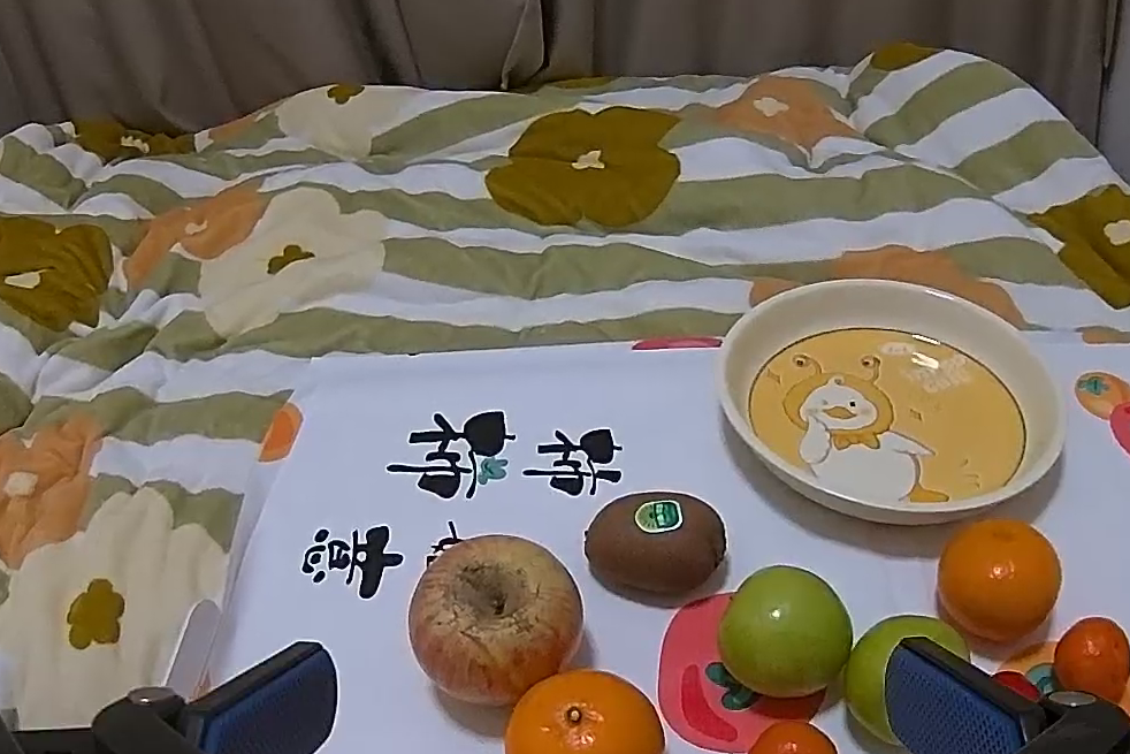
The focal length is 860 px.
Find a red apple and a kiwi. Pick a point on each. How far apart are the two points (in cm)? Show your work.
Red apple: at (497, 612), depth ≈ 34.0 cm
Kiwi: at (651, 540), depth ≈ 38.8 cm
Gap in the image plane ≈ 6.9 cm
Depth gap = 38.8 - 34.0 = 4.8 cm
Straight-line distance = √(gap in the image plane² + depth gap²) = √(6.9² + 4.8²) = 8.4 cm
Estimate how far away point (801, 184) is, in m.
0.982
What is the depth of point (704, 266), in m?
0.938
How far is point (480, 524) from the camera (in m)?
0.449
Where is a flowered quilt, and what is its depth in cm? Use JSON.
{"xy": [134, 296], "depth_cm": 100.1}
